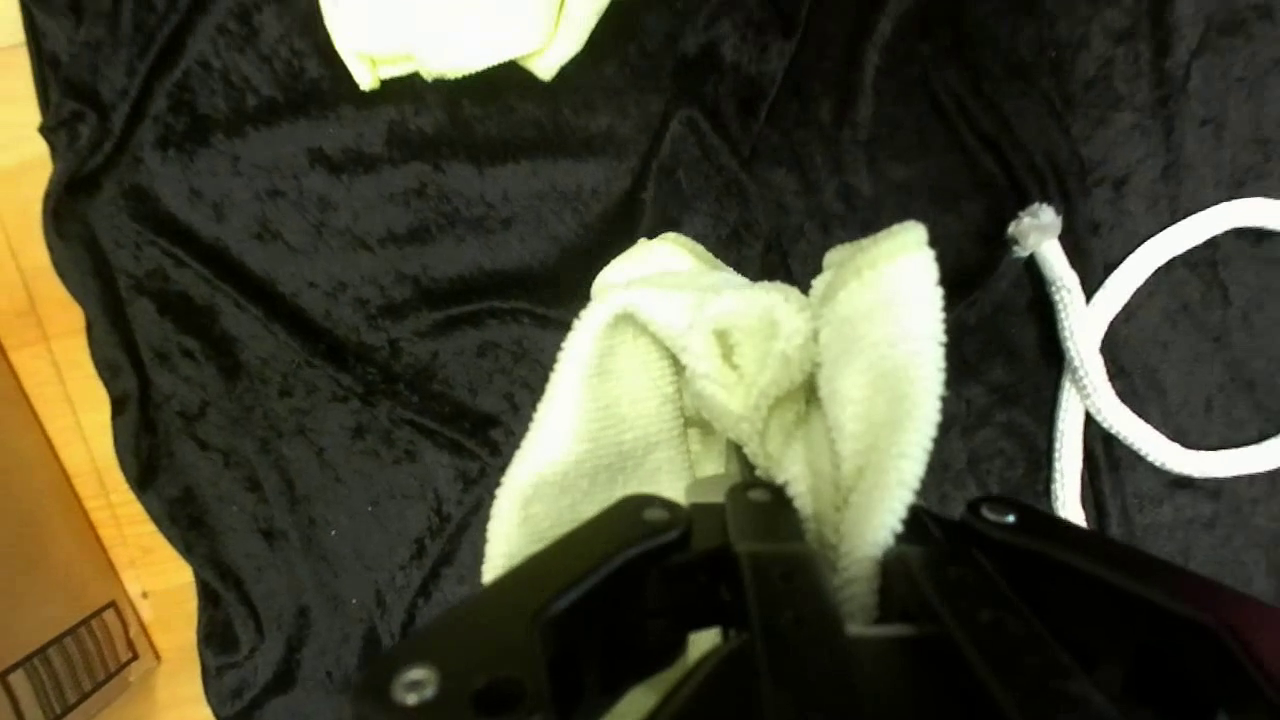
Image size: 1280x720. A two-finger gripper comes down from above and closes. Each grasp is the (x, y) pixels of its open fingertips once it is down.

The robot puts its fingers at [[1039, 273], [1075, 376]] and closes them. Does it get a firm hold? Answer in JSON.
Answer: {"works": false, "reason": "too_narrow"}

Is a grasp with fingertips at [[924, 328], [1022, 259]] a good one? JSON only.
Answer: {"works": false, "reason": "finger_hits_object"}

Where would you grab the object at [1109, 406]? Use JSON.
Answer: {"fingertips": [[1033, 412], [1110, 350]]}

